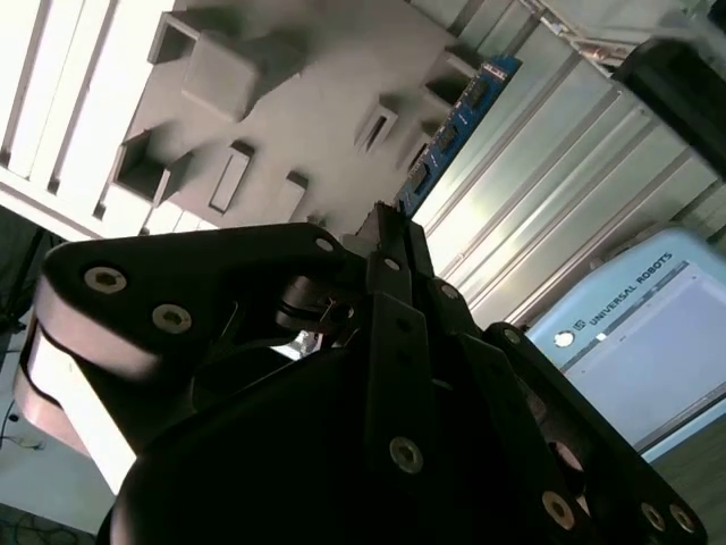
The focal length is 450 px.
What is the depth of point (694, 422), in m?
0.455
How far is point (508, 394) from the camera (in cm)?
9.1
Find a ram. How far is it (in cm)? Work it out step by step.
Pixel: (458, 119)
Opposite edges: (399, 208), (507, 55)
Size in the image = √((507 - 399)² + (208 - 55)²) = 187 px
True size ≈ 6.4 cm
Distance = focal length × true size / size in the image = 450 × 6.4 / 187 = 15.4 cm
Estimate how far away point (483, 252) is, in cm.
38.5
